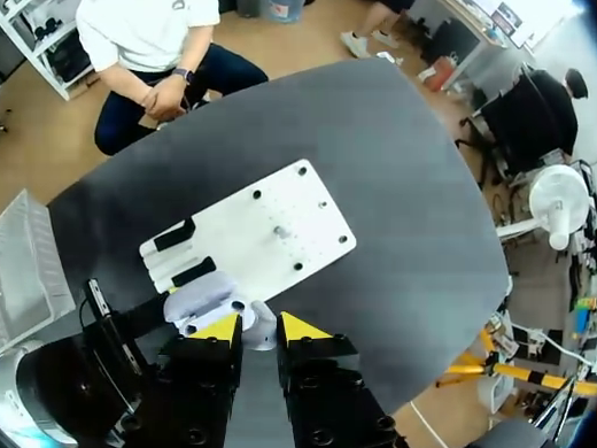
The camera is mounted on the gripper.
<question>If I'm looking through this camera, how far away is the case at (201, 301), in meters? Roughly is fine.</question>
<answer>Close to 0.12 m.</answer>
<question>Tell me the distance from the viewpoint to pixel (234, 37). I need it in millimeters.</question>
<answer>It's roughly 1318 mm from the lens.</answer>
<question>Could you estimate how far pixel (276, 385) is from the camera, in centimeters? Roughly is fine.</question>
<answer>Its depth is about 32 cm.</answer>
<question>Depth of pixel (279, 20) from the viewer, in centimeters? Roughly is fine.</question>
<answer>The depth is 138 cm.</answer>
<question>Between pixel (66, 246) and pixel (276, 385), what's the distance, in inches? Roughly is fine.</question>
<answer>My estimate is 17 in.</answer>
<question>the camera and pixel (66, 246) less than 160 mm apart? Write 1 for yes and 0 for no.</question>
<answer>0</answer>
